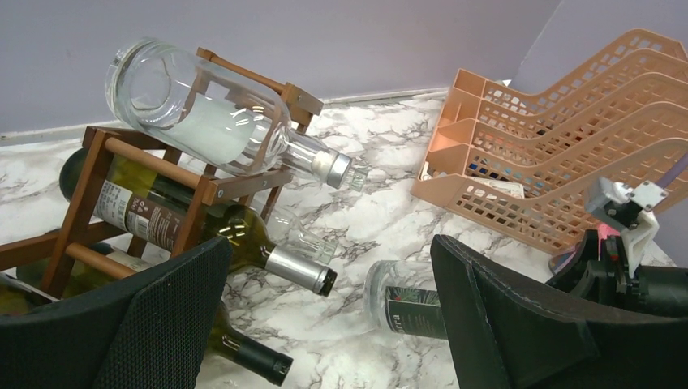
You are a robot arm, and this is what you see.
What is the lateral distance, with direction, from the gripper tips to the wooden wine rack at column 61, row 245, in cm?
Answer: 24.6 to the left
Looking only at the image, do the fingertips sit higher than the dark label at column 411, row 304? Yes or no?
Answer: yes
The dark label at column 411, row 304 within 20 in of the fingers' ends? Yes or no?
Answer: yes
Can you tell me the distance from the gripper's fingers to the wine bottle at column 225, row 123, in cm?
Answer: 22.4
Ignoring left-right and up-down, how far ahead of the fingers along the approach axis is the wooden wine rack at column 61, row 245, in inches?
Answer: 3.4
